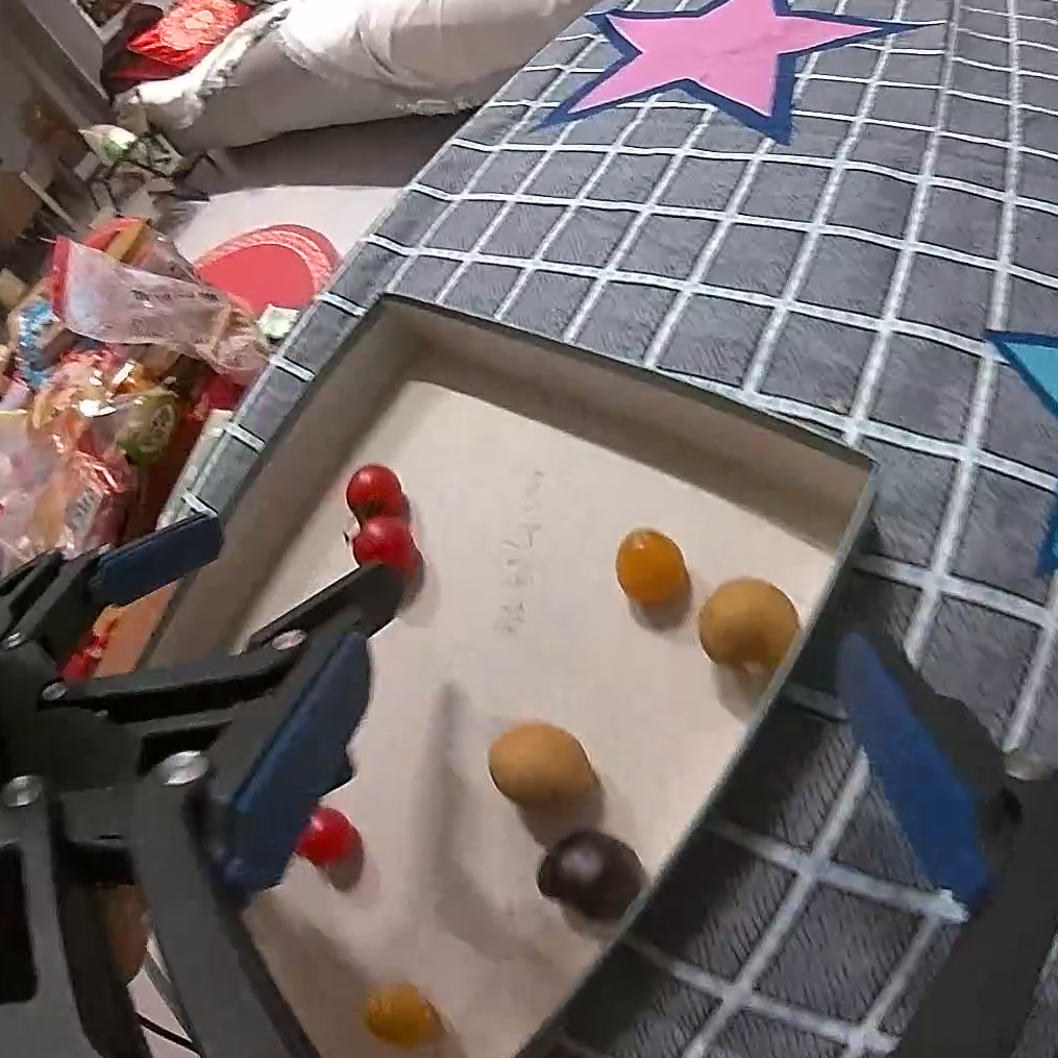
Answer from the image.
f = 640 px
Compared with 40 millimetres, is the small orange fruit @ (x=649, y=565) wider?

no

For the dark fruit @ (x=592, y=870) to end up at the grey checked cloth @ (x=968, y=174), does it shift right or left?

right

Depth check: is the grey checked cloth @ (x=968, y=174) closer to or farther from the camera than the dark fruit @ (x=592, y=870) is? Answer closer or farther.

farther

